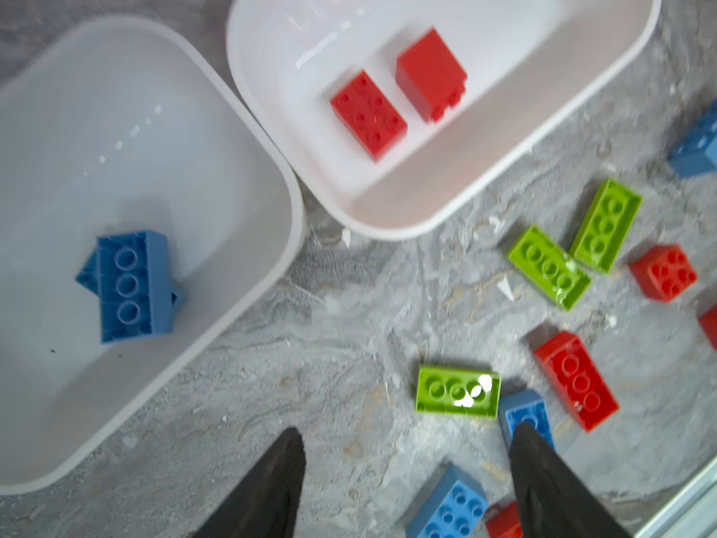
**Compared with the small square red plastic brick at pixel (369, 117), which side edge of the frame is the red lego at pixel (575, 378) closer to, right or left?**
Right.

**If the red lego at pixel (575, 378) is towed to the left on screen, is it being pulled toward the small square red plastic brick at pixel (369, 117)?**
Yes.

